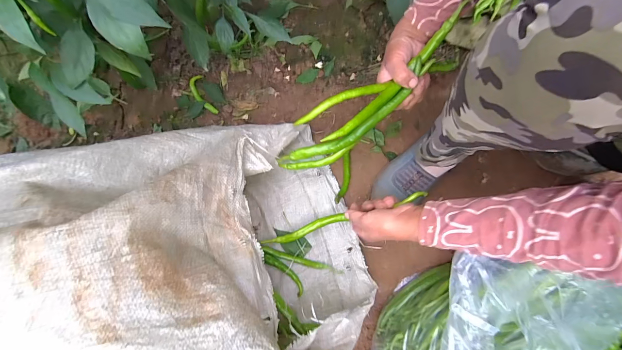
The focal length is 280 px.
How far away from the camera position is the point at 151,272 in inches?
11.25

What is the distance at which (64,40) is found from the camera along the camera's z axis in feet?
1.064

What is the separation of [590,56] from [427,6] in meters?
0.298

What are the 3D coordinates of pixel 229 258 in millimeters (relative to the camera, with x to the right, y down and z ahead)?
(-109, 113, 379)

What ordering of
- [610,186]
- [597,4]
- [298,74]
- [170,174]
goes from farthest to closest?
[298,74], [170,174], [610,186], [597,4]

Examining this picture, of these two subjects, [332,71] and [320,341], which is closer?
[320,341]

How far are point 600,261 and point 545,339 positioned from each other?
9.0 centimetres

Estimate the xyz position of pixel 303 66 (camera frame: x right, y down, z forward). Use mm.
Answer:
(-18, -259, 673)

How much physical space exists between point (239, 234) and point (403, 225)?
0.756ft

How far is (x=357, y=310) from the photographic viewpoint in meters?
0.411

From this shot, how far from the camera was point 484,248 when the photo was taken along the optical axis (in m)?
0.319

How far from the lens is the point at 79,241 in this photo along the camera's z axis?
10.48 inches

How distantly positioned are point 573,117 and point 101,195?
0.464 metres

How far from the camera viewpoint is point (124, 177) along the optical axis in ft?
1.276

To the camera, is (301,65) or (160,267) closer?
(160,267)

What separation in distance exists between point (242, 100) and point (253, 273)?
1.307 ft

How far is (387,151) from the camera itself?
57.5 cm

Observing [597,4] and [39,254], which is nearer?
[597,4]

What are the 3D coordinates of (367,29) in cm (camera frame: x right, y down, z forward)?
(14.0, -36.5, 70.5)

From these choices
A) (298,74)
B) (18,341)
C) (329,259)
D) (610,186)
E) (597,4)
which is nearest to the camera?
(597,4)

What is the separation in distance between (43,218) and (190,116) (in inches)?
16.06

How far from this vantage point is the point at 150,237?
306 millimetres

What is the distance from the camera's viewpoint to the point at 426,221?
35.5cm
